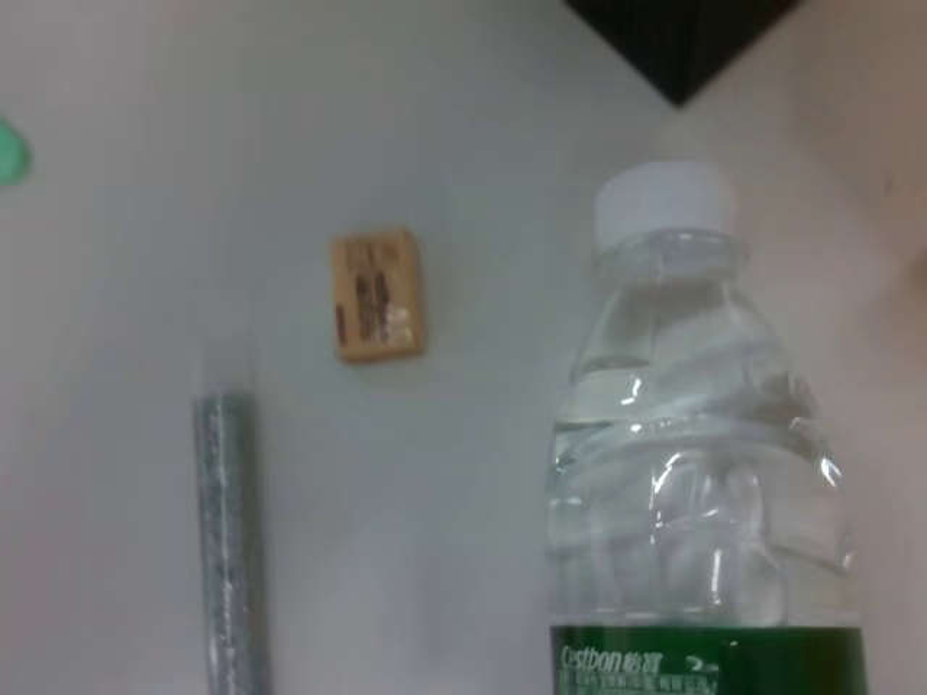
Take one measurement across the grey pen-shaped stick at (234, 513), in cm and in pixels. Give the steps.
Real span ≈ 1.5 cm
Opposite edges: (198, 515), (259, 512)
Span in the image = √((259 − 198)² + (515 − 512)²) = 61 px
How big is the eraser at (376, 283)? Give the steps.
Real span ≈ 3.3 cm
Opposite edges: (372, 232), (383, 361)
Span in the image = √((383 − 372)² + (361 − 232)²) = 129 px
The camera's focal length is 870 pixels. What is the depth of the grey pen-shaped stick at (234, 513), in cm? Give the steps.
Distance from the camera = focal length × real span ÷ span in the image = 870 × 1.5 ÷ 61 = 21.4 cm
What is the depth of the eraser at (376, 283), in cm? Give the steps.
Distance from the camera = focal length × real span ÷ span in the image = 870 × 3.3 ÷ 129 = 22.3 cm
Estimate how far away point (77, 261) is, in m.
0.250
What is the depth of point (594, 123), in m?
0.234
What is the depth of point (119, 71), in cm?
26.1
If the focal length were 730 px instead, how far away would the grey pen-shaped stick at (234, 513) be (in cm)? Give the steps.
Distance from the camera = focal length × real span ÷ span in the image = 730 × 1.5 ÷ 61 = 18.0 cm
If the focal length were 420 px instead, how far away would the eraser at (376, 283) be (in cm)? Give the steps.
Distance from the camera = focal length × real span ÷ span in the image = 420 × 3.3 ÷ 129 = 10.7 cm
